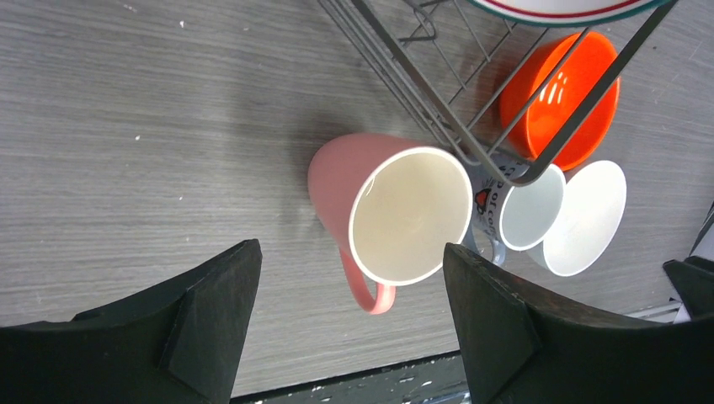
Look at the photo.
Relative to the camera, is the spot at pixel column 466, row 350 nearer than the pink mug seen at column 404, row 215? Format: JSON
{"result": true}
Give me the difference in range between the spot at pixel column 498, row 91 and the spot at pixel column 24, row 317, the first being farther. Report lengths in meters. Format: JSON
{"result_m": 0.072}
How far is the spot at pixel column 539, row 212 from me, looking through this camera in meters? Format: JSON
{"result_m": 0.287}
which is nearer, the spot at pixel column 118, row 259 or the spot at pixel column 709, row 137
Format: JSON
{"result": "spot at pixel column 118, row 259"}
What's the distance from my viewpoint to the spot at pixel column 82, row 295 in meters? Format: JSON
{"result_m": 0.234}
